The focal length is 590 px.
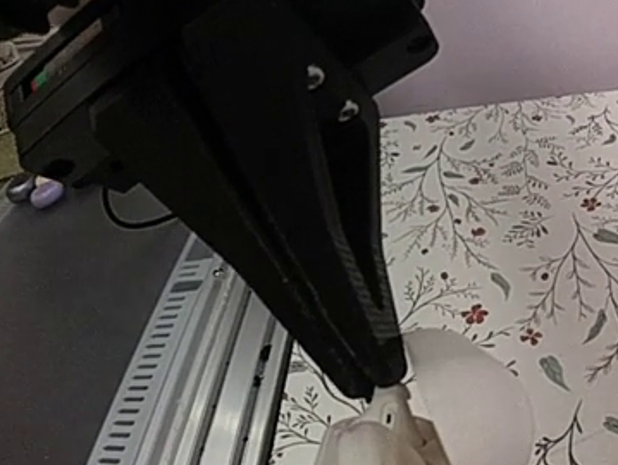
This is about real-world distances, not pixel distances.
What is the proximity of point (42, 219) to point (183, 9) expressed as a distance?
68.3 centimetres

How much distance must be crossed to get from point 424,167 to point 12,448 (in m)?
0.46

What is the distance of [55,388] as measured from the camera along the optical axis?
0.44 meters

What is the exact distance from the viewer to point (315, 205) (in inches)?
4.11

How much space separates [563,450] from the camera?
0.30m

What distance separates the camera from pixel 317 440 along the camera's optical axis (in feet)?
1.15

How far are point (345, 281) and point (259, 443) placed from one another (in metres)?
0.29

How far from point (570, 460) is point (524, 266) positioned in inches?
6.89

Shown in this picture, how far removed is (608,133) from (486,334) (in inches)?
12.24

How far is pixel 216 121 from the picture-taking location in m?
0.10

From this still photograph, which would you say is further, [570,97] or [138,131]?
[570,97]

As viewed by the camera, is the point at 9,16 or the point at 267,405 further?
the point at 267,405

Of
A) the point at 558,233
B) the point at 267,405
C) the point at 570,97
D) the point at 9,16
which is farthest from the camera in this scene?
the point at 570,97

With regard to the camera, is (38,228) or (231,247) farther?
(38,228)

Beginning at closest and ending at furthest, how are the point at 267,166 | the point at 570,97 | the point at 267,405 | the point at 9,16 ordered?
the point at 9,16, the point at 267,166, the point at 267,405, the point at 570,97

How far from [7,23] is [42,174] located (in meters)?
0.05

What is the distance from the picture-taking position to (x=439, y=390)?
82mm

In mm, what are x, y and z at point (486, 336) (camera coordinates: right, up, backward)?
(120, -72, -383)

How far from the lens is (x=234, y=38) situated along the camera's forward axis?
0.10 metres

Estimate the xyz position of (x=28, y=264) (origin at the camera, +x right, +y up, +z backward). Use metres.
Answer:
(-0.322, -0.039, -0.622)

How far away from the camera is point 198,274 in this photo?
1.723 ft

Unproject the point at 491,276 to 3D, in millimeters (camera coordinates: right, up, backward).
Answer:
(138, -34, -430)

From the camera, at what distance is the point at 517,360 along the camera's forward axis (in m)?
0.36
